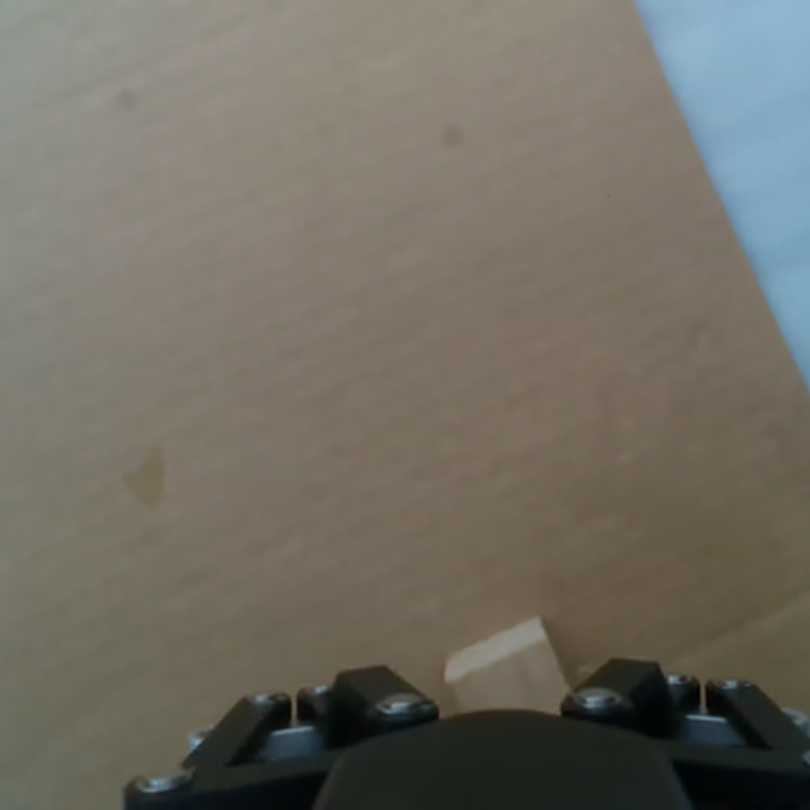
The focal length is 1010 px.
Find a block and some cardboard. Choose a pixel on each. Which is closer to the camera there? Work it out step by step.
Block: at (507, 662), depth ≈ 26.5 cm
Cardboard: at (307, 338), depth ≈ 29.4 cm
Compare the depths: 26.5 < 29.4
Closer to the camera: block
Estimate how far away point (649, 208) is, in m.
0.30
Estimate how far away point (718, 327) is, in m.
0.30
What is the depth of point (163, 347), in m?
0.29
